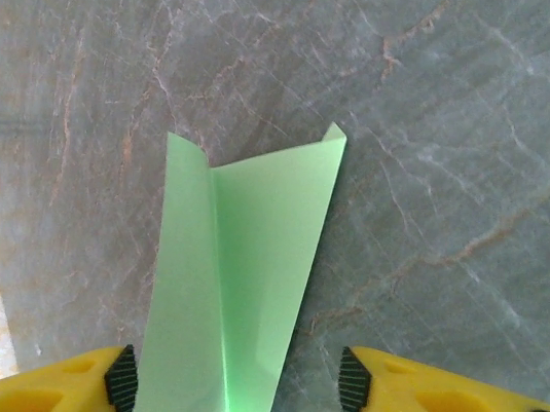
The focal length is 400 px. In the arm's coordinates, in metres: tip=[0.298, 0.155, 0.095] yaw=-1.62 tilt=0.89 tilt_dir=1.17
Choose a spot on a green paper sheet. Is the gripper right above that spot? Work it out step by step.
Green paper sheet: at (244, 221)
Going straight down, the gripper lands at: (405, 287)
Offset right in the image ≈ -0.079 m
Offset up in the image ≈ 0.013 m
Image right, in the arm's axes = (cos(yaw), sin(yaw)) = (cos(-1.62), sin(-1.62)) = (-0.049, -0.999)
Image up, in the arm's axes = (-sin(yaw), cos(yaw)) = (0.999, -0.049)
Move = offset right · image right + offset up · image up = -0.079 · (-0.049, -0.999) + 0.013 · (0.999, -0.049) = (0.017, 0.078) m
Goal = tip + move = (0.298, 0.155) + (0.017, 0.078) = (0.315, 0.233) m
Length of the move = √(0.017² + 0.078²) = 0.080 m
Lined up (within 0.02 m)? 0.080 ≥ 0.02, so no
